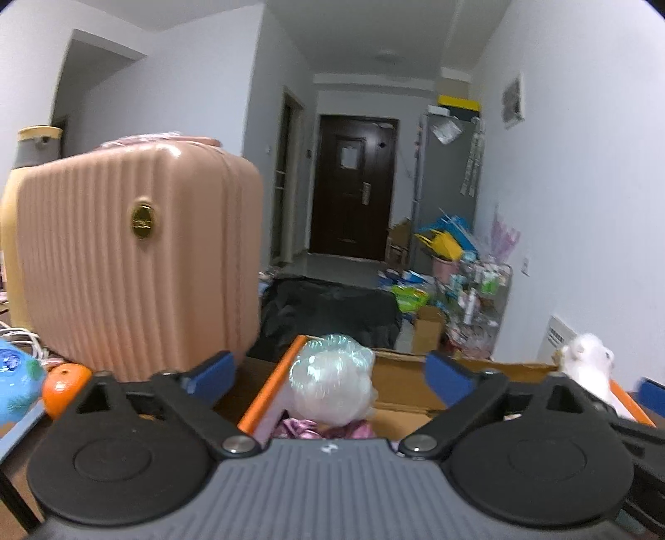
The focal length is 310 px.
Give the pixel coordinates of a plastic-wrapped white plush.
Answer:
[333, 382]

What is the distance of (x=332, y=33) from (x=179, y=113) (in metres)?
1.791

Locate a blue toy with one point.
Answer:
[17, 382]

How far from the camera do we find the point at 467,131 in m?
2.352

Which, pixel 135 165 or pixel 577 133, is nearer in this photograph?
pixel 135 165

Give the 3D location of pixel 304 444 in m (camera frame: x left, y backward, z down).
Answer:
(0.006, -0.060, 0.036)

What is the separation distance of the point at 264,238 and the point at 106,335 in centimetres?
300.5

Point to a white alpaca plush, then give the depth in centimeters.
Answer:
(590,366), 20.4 centimeters

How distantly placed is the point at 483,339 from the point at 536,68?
1670 mm

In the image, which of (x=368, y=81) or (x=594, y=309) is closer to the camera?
(x=594, y=309)

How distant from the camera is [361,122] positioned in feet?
13.483

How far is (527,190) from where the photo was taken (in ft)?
4.736

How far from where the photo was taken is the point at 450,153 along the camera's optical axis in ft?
8.012

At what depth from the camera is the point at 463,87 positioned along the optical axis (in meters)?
2.741

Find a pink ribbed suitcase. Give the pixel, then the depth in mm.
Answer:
(136, 266), 202 mm

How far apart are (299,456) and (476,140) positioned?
290.1 cm

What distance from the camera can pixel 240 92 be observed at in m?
2.169

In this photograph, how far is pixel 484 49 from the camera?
2047 millimetres

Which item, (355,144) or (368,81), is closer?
(368,81)

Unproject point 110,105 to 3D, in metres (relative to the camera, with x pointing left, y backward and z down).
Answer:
(2.416, -2.369, -1.884)

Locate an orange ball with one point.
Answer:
(64,388)

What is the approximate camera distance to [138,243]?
19.7 centimetres
